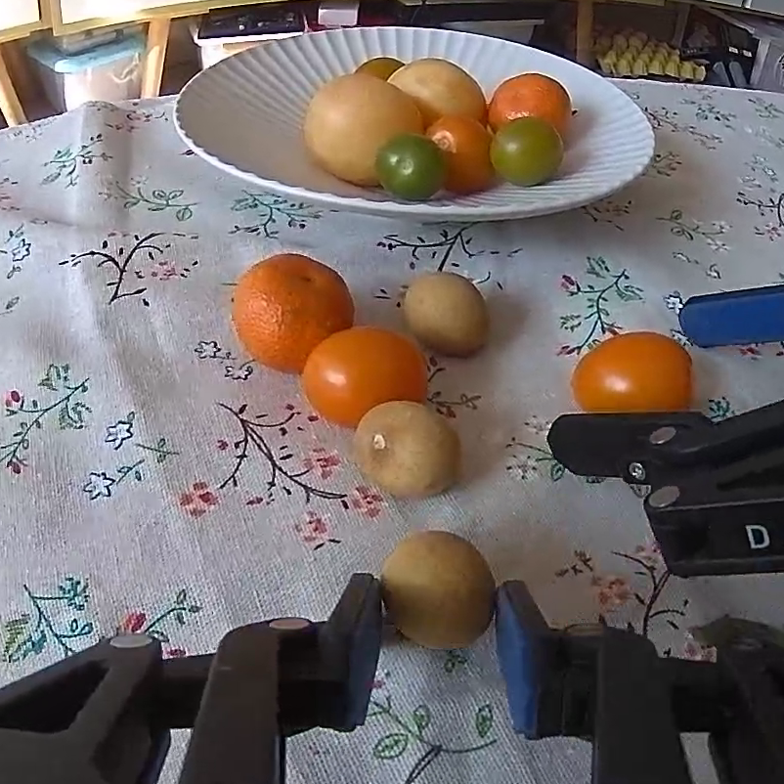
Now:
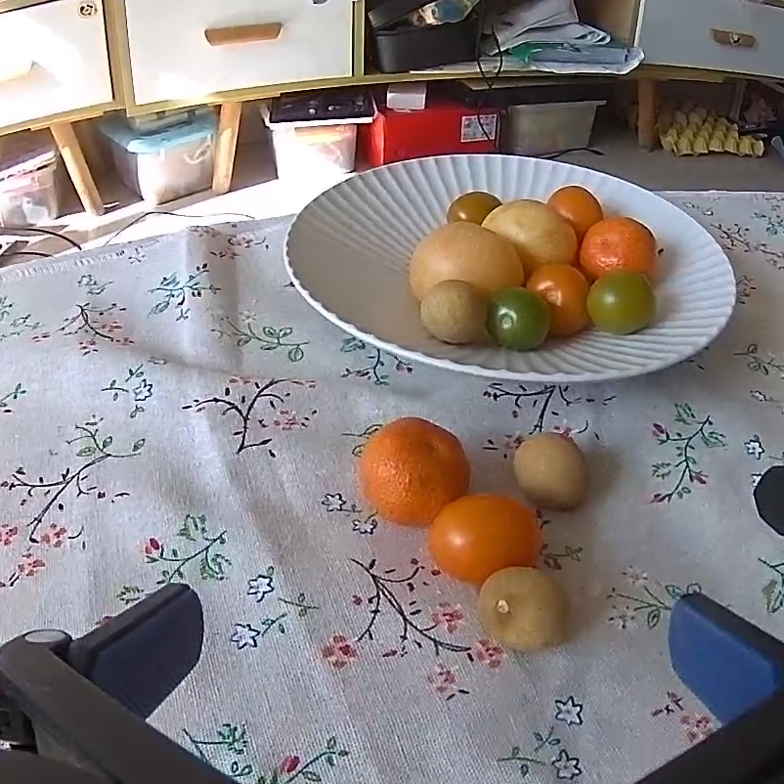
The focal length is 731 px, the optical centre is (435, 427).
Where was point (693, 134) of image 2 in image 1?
[633, 57]
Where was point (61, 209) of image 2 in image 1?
out of view
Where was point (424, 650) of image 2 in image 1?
[294, 497]
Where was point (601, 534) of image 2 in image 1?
[501, 383]
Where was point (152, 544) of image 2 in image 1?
[12, 396]
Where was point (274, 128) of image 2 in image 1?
[203, 45]
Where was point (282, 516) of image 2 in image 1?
[149, 363]
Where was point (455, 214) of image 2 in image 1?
[355, 73]
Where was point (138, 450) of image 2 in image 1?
[11, 308]
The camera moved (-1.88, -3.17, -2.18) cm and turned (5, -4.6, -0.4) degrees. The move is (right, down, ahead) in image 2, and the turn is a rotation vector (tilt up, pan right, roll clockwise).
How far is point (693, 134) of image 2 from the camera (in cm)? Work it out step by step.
Match in image 1: (633, 57)
Lens distortion: too large to triangulate
Estimated depth ≈ 143.1 cm
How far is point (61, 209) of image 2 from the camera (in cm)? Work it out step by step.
Match in image 1: out of view, so can't triangulate
Estimated depth ≈ 108.9 cm
